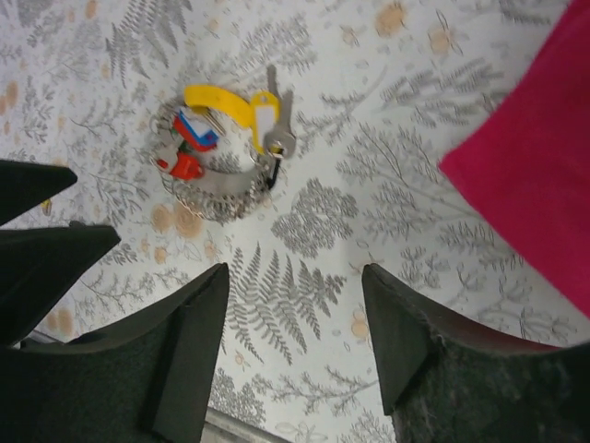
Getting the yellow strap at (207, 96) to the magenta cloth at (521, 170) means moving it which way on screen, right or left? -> Right.
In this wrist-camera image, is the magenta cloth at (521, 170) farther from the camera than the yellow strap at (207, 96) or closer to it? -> Closer.
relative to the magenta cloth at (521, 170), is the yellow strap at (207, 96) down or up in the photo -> Up.
